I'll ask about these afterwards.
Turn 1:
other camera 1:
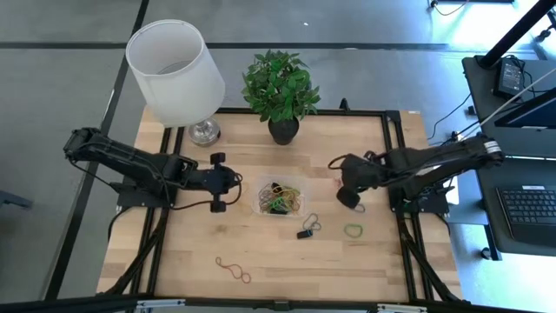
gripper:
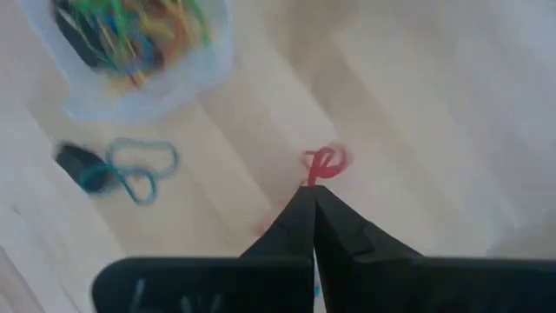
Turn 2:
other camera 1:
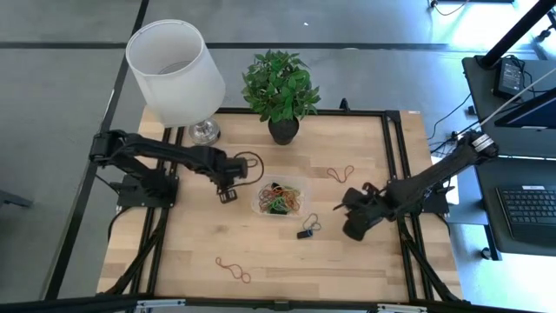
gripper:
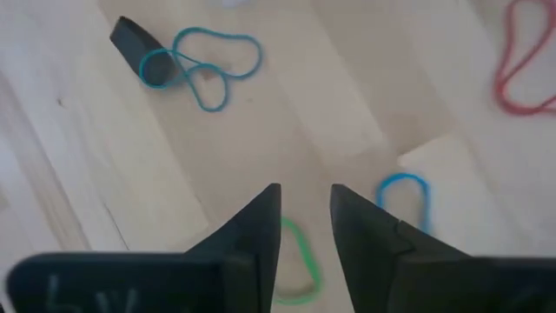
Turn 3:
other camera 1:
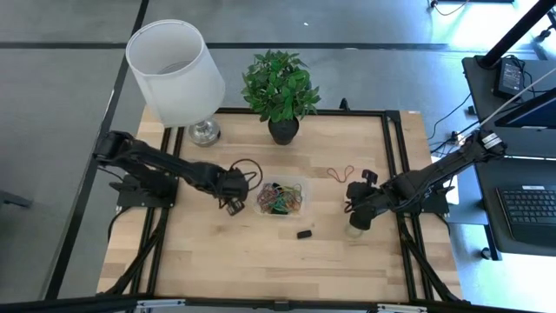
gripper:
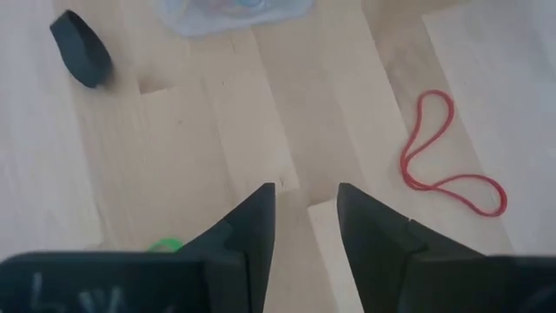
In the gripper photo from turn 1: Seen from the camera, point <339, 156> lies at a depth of twenty-eight centimetres.
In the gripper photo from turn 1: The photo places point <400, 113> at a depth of twenty-eight centimetres.
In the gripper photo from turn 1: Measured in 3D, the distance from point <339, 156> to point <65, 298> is thirty centimetres.
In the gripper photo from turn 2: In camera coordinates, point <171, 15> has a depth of twenty-one centimetres.
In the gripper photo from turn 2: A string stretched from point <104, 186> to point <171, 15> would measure fourteen centimetres.
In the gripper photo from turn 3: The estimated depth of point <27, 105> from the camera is twenty centimetres.
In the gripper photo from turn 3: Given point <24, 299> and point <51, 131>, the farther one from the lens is point <51, 131>.
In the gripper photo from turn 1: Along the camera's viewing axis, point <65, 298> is twenty-seven centimetres out.
